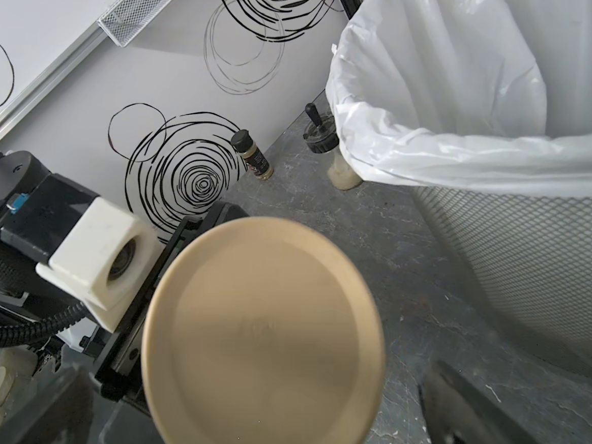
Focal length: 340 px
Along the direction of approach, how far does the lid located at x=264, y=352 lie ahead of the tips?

1.0 centimetres.

